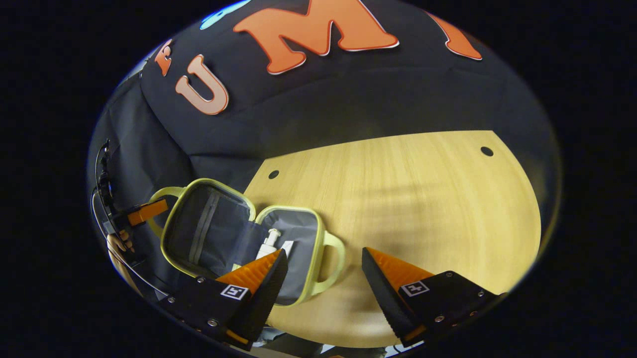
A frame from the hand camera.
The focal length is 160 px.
1. Is the pump bottle at (269, 243) further back in the scene than the spot at pixel (228, 173)?
No
2. depth check: the spot at pixel (328, 233) beyond the spot at pixel (350, 142)?
No
3. The spot at pixel (370, 175) and the spot at pixel (282, 147): which of them is farther from the lens?
spot at pixel (282, 147)
4. Need depth of the spot at pixel (361, 240) from the camera. Answer in centimeters. Digits only.
35.7
5. If I'm looking through this camera, how far away is the spot at pixel (451, 144)? Answer in centimeters. Digits only.
40.7
